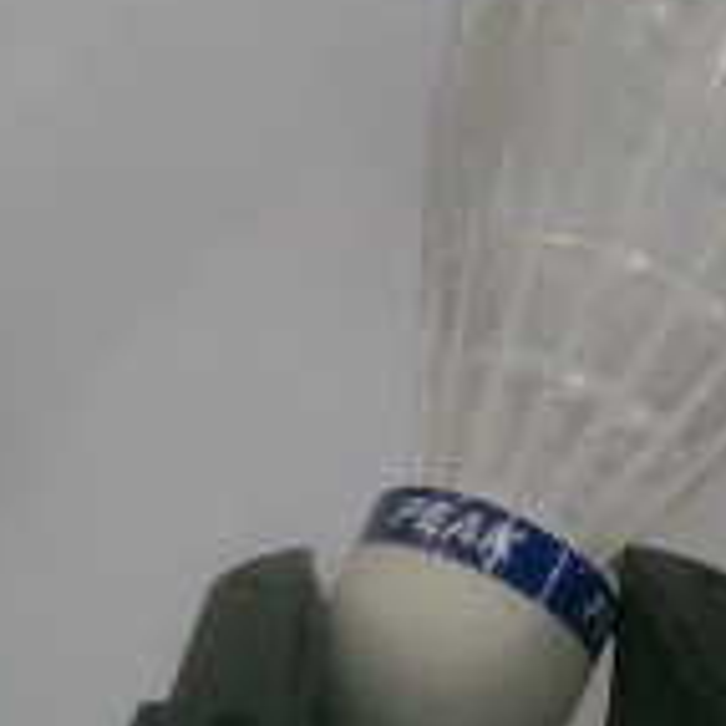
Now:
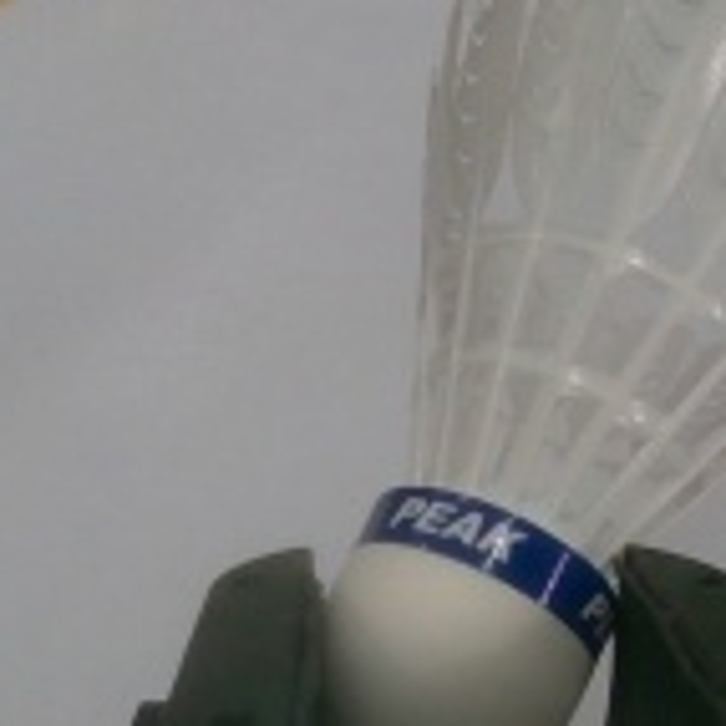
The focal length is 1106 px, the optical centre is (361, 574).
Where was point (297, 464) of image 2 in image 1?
[107, 398]
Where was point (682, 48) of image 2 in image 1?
moved
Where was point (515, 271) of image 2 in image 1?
moved
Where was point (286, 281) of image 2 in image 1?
[82, 165]
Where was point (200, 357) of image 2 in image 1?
out of view
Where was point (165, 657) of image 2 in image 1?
out of view
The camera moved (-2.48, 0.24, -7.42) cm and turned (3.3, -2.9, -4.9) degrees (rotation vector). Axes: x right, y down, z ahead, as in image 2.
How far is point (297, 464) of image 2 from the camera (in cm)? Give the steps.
In image 1: (107, 398)
Lens distortion: small
Without the rotation = (107, 398) rotated by (-3.3, 2.9, 4.9) degrees = (180, 446)
Disparity in x = 180 − 297 = -117 px
Pixels from centre = 180 − 361 = -181 px
Depth = (focal length × move right − pixels from centre × move ahead) ÷ disparity = (1106 × (-2.48) − (-181) × (-7.42)) ÷ (-117) = (-2742.88 − 1343.02) ÷ (-117) = -4085.9 ÷ (-117) = 34.9 cm
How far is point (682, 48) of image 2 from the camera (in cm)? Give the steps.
In image 1: it moved, so can't triangulate
Depth ≈ 9.5 cm
